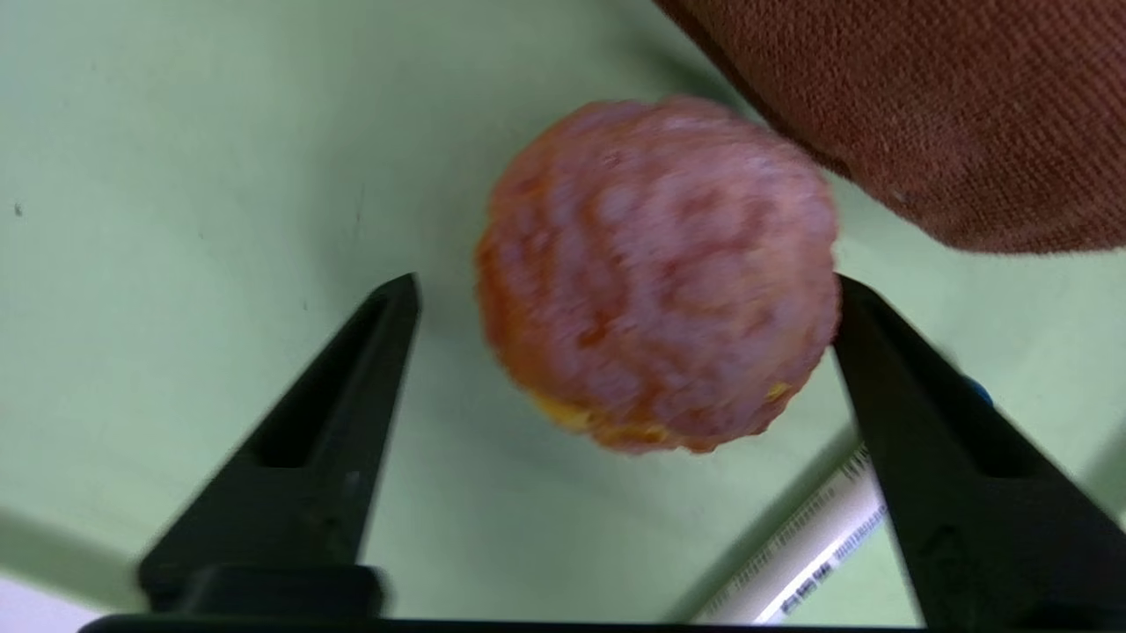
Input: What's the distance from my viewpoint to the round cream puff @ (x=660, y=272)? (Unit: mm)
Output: 89 mm
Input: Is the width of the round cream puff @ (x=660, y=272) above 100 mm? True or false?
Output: False
